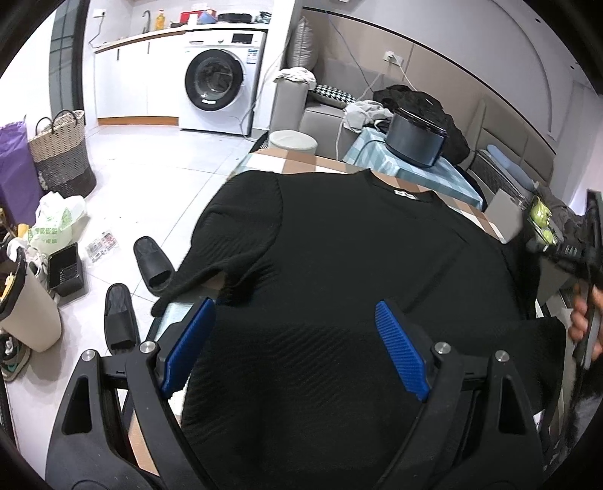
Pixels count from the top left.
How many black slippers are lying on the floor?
There are two black slippers on the floor.
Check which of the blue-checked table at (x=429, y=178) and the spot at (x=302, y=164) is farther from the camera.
The blue-checked table
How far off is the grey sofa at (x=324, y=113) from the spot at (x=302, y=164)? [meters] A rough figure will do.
1.18 metres
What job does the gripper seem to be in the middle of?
It seems to be handling or folding a black top laid out on a table.
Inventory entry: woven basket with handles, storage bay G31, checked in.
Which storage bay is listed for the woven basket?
Bay G31
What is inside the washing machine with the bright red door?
The washing machine's door is black, not red, and its contents can't be made out.
